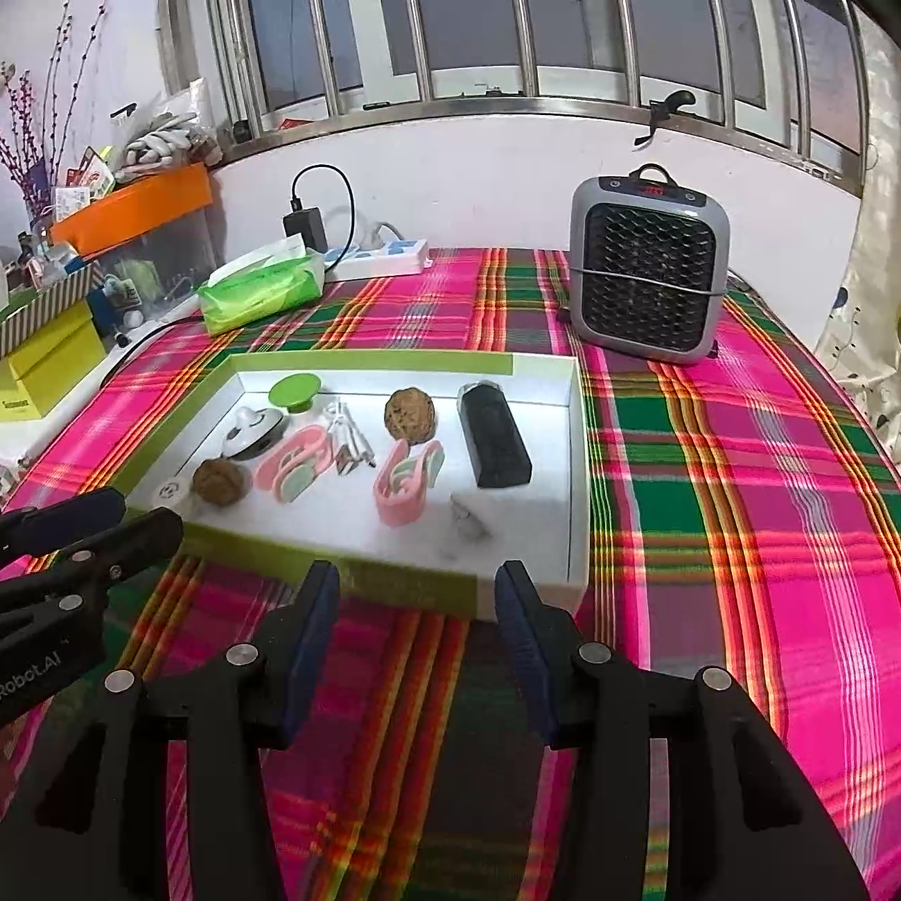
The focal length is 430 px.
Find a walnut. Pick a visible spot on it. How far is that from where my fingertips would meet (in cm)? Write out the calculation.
Where the fingertips would meet: at (417, 582), depth ≈ 12.9 cm
Walnut: at (409, 411), depth ≈ 22.4 cm
Ahead = object depth − fingertip depth = 22.4 − 12.9 = 9.5 cm
Right of the fingertips ≈ -0.3 cm
Down from the fingertips ≈ -6.5 cm
Total distance = √(ahead² + right² + down²) = √(9.5² + (-0.3)² + (-6.5)²) = 11.5 cm
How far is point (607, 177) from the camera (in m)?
0.221
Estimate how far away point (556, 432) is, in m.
0.232
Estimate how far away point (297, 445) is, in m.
0.233
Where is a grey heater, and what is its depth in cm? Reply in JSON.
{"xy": [649, 245], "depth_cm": 22.5}
